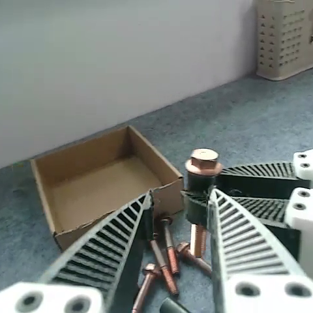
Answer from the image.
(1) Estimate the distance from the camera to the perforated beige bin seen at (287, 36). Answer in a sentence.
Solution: The distance between the camera and the perforated beige bin seen at (287, 36) comes out to 579 mm.
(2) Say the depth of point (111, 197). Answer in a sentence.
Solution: The range from the camera to point (111, 197) is 400 mm.
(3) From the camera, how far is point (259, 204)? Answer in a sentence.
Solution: The distance from the camera to point (259, 204) is 149 mm.
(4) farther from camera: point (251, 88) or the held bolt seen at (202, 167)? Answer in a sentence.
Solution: Of point (251, 88) and the held bolt seen at (202, 167), the one farther from the camera is point (251, 88).
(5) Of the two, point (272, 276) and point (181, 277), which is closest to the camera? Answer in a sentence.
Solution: Looking at point (272, 276) and point (181, 277), the camera sits closer to point (272, 276).
